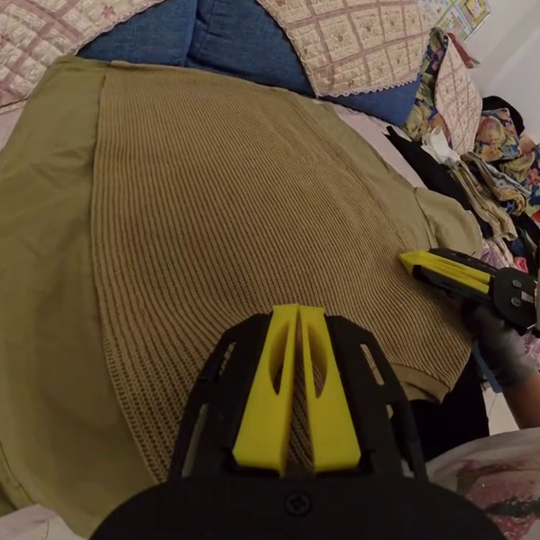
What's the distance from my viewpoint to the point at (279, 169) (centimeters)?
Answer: Depth: 51.4 cm.
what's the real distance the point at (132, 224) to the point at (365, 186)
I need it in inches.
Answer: Close to 21.5 in.
